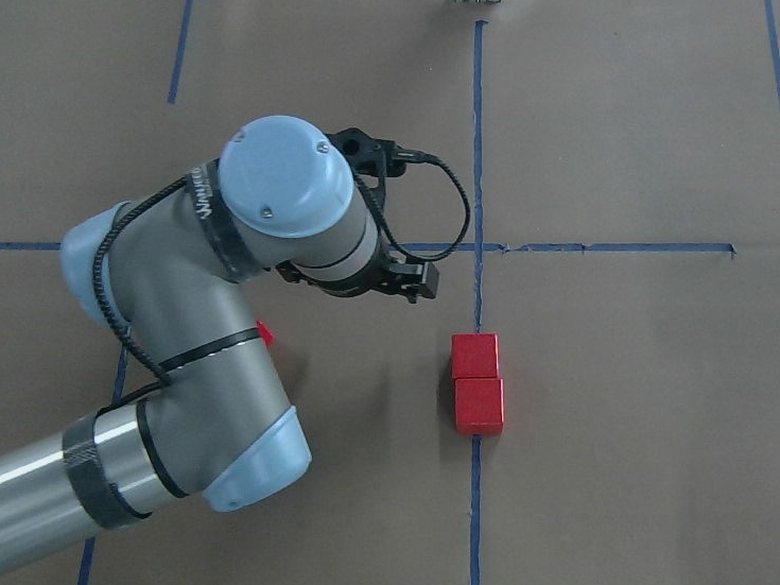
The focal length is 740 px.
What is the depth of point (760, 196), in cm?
92.9
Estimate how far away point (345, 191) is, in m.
0.50
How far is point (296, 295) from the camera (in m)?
0.87
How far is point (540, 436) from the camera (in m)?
0.82
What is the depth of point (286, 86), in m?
0.98
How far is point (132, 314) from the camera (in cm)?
49.6
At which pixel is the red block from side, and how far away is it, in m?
(479, 401), 0.779 m
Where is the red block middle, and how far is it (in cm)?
(473, 354), 79.5 cm
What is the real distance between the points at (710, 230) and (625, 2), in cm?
36.8
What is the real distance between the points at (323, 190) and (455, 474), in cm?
41.6
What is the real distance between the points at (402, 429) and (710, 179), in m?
0.49
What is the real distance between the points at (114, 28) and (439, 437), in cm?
73.3
